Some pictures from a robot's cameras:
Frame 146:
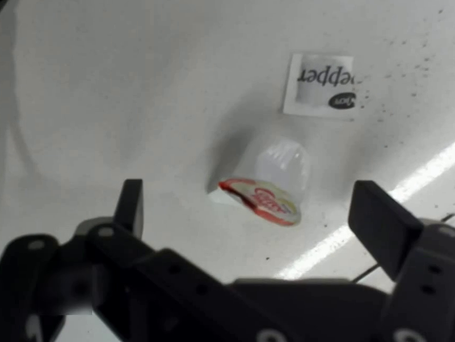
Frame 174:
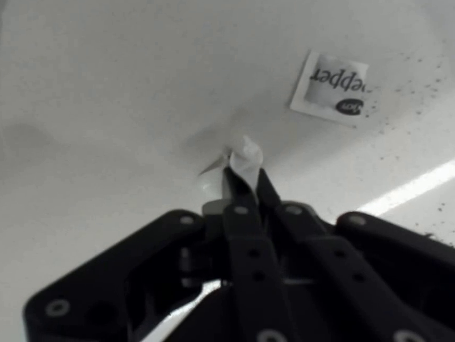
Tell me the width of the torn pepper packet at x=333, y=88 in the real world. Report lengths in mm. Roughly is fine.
The span of the torn pepper packet at x=333, y=88 from edge to edge is 30 mm.
